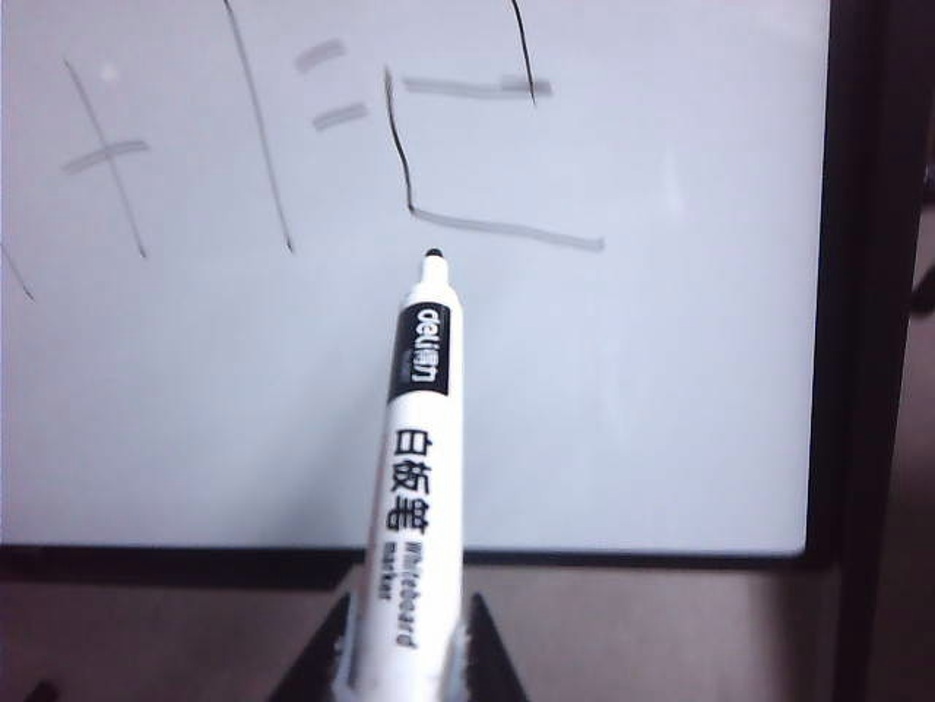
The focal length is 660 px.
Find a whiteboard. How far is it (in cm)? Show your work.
Position in the image: (643, 395)
Opposite edges: (19, 269), (817, 278)
Apparent size = sqrt((817 - 19)^2 + (278 - 269)^2) = 798 px
Actual size: about 46.7 cm
Distance = focal length * actual size / apparent size = 660 * 46.7 / 798 = 38.6 cm
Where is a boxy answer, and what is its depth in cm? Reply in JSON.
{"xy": [482, 146], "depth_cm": 32.9}
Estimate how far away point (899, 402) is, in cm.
33.8
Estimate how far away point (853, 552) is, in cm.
39.0
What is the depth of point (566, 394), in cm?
39.3
